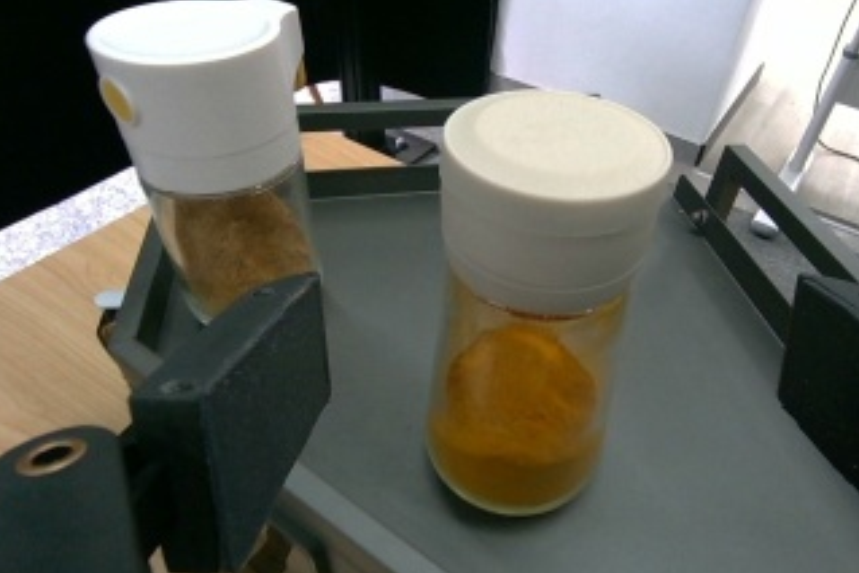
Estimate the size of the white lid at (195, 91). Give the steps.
Actual size ≈ 6.7 cm
Edges: (192, 0), (199, 191)
Size in the image = √((199 − 192)² + (191 − 0)²) = 191 px
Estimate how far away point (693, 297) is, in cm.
29.7
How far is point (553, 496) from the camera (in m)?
0.195
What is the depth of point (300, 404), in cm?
8.8
